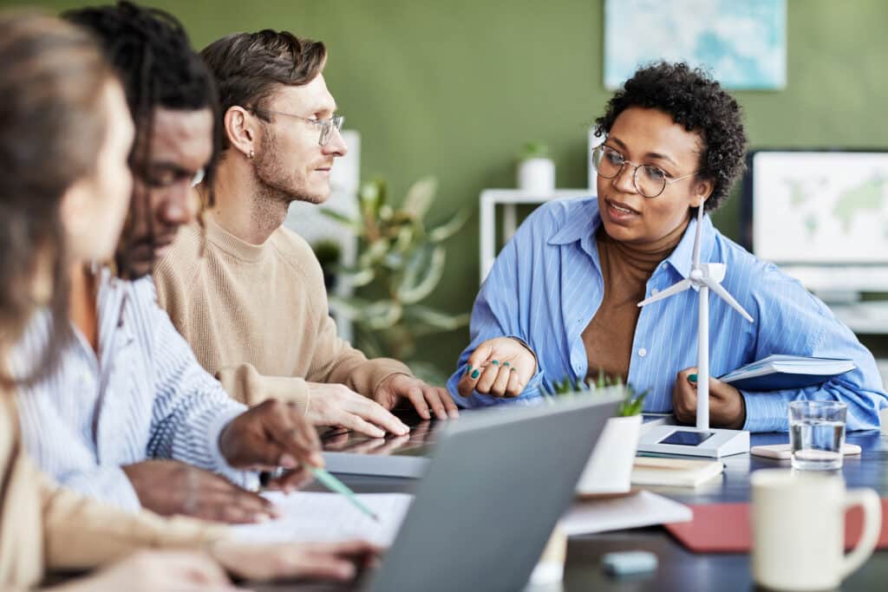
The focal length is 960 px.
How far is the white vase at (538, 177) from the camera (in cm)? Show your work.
Edges: (516, 175), (555, 175)
Real span: about 19.2 cm
Span in the image = 555 - 516 = 39 px
Depth = focal length * real span / span in the image = 960 * 19.2 / 39 = 472.6 cm
